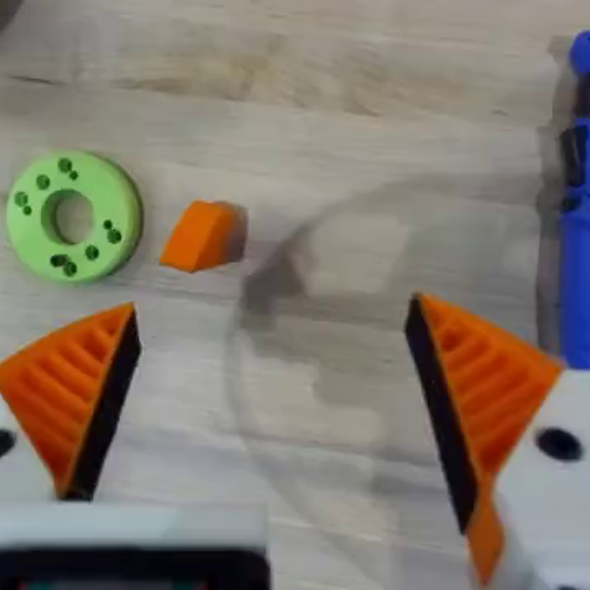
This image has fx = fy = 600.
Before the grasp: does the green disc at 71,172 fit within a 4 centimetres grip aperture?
no
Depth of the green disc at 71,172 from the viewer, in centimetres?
40.0
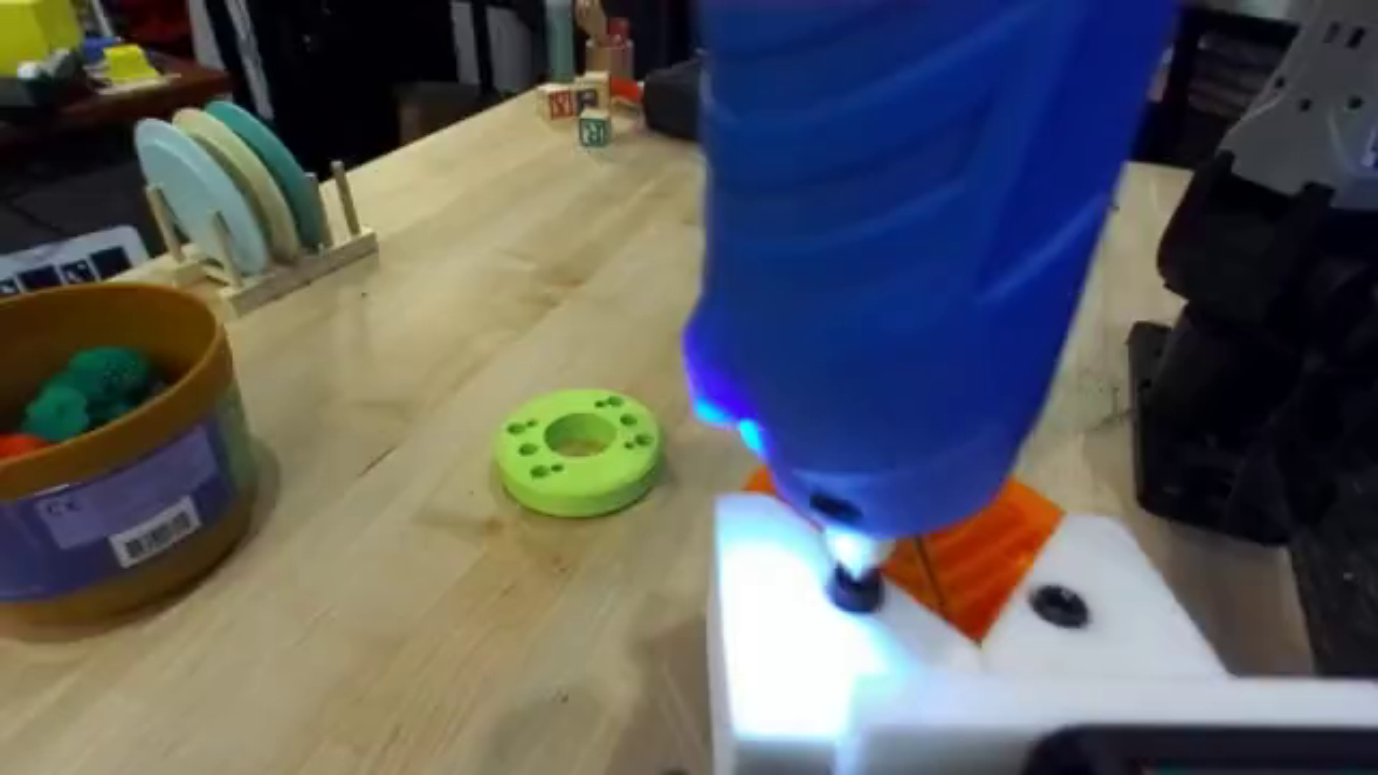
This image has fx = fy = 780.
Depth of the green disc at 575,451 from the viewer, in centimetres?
42.9
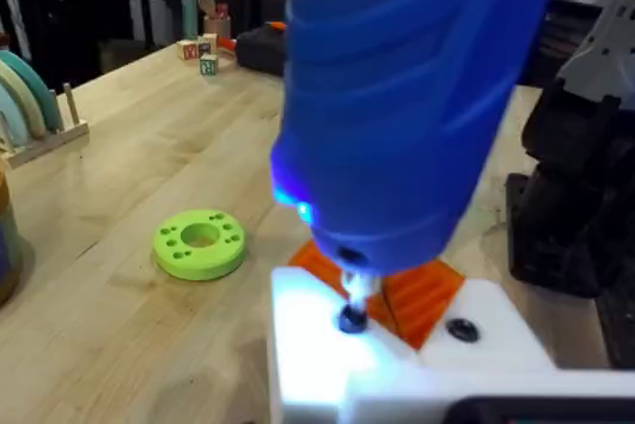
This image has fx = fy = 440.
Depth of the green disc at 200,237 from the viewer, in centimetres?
43.4
